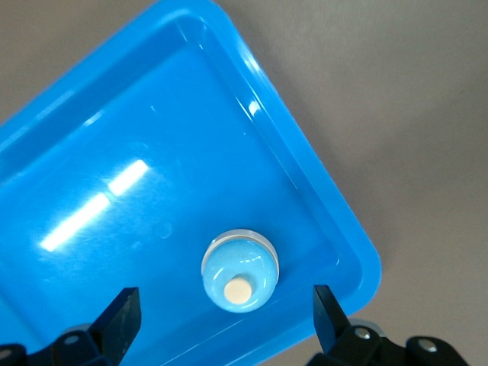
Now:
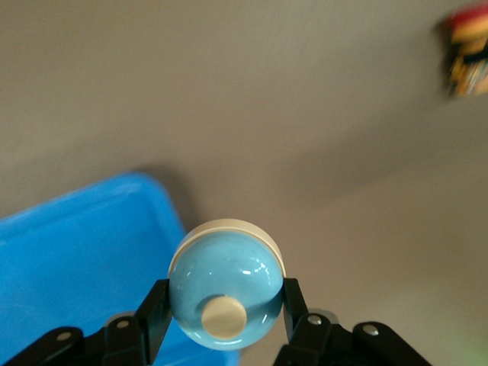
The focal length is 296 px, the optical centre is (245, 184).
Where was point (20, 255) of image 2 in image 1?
[71, 167]
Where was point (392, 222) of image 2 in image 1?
out of view
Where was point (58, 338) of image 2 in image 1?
on the gripper
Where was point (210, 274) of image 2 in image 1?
moved
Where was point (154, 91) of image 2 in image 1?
out of view
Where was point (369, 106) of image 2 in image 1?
out of view
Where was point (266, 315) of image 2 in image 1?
moved
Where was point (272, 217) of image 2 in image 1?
[381, 50]
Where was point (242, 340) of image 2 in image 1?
moved
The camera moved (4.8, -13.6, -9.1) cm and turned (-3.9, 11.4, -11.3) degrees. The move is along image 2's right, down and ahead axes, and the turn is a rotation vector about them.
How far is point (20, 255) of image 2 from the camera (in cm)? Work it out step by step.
Match in image 1: (71, 167)
Lens distortion: small
Without the rotation = (71, 167) rotated by (3.9, -11.4, 11.3) degrees = (-12, 96)
Shift in y = 96 - 255 = -159 px
Pixels from centre = 96 - 184 = -88 px
Depth = (focal length * move down - pixels from centre * move ahead) / shift = (296 * (-13.6) - (-88) * (-9.1)) / (-159) = (-4025.6 - 800.8) / (-159) = -4826.4 / (-159) = 30.4 cm
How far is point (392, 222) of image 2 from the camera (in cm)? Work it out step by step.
Match in image 1: out of view, so can't triangulate
Depth by eye: about 34.1 cm
